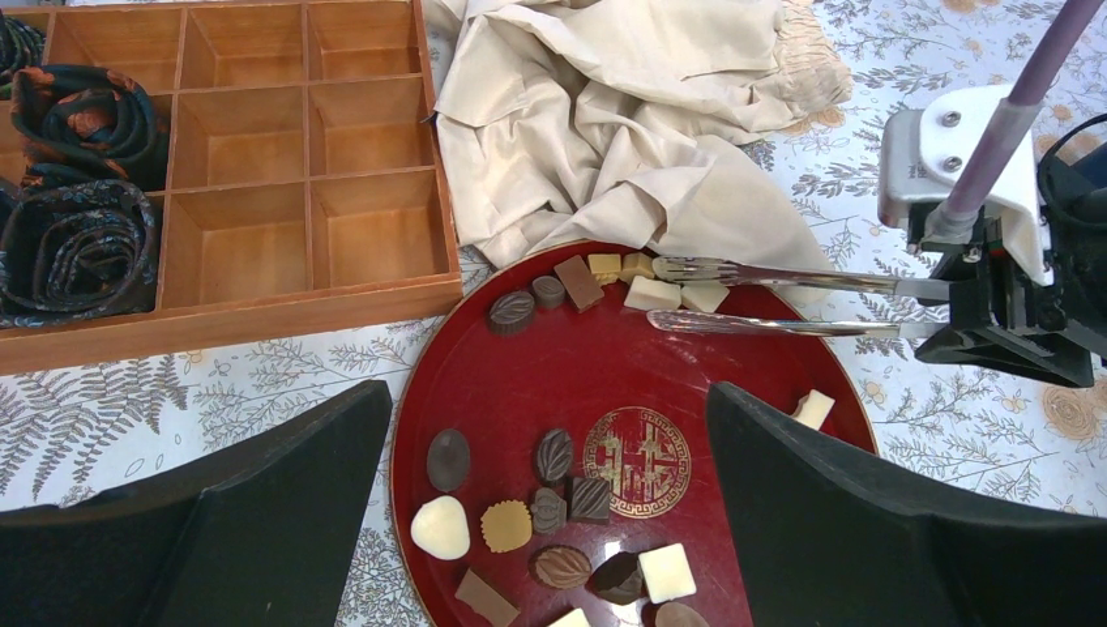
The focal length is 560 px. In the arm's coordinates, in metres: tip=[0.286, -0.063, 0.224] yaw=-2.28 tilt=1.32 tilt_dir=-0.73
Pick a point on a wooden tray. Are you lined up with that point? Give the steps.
Wooden tray: pixel (310, 244)
Going straight down, the gripper lands at: (519, 500)
Offset right in the picture ≈ -0.137 m
Offset up in the picture ≈ 0.146 m
Picture right, in the arm's axes = (cos(yaw), sin(yaw)) = (cos(-2.28), sin(-2.28)) = (-0.651, -0.759)
Picture up, in the arm's axes = (-sin(yaw), cos(yaw)) = (0.759, -0.651)
Move = offset right · picture right + offset up · picture up = -0.137 · (-0.651, -0.759) + 0.146 · (0.759, -0.651) = (0.200, 0.009) m
New position = tip + move = (0.286, -0.063) + (0.200, 0.009) = (0.486, -0.054) m
Length of the move = √(0.200² + 0.009²) = 0.200 m
Lined up (within 0.02 m)? 0.200 ≥ 0.02, so no
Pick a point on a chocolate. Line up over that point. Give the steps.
Chocolate: pixel (448, 456)
Going straight down, the gripper lands at: (519, 500)
Offset right in the picture ≈ -0.042 m
Offset up in the picture ≈ 0.022 m
Picture right, in the arm's axes = (cos(yaw), sin(yaw)) = (cos(-2.28), sin(-2.28)) = (-0.651, -0.759)
Picture up, in the arm's axes = (-sin(yaw), cos(yaw)) = (0.759, -0.651)
Move = offset right · picture right + offset up · picture up = -0.042 · (-0.651, -0.759) + 0.022 · (0.759, -0.651) = (0.044, 0.018) m
New position = tip + move = (0.286, -0.063) + (0.044, 0.018) = (0.330, -0.045) m
Length of the move = √(0.044² + 0.018²) = 0.048 m
Already lined up (within 0.02 m)? 0.048 ≥ 0.02, so no
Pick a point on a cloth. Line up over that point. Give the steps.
Cloth: pixel (90, 123)
Going straight down, the gripper lands at: (519, 500)
Offset right in the picture ≈ -0.268 m
Offset up in the picture ≈ 0.205 m
Picture right, in the arm's axes = (cos(yaw), sin(yaw)) = (cos(-2.28), sin(-2.28)) = (-0.651, -0.759)
Picture up, in the arm's axes = (-sin(yaw), cos(yaw)) = (0.759, -0.651)
Move = offset right · picture right + offset up · picture up = -0.268 · (-0.651, -0.759) + 0.205 · (0.759, -0.651) = (0.330, 0.070) m
New position = tip + move = (0.286, -0.063) + (0.330, 0.070) = (0.616, 0.007) m
Length of the move = √(0.330² + 0.070²) = 0.337 m
Already lined up (within 0.02 m)? 0.337 ≥ 0.02, so no
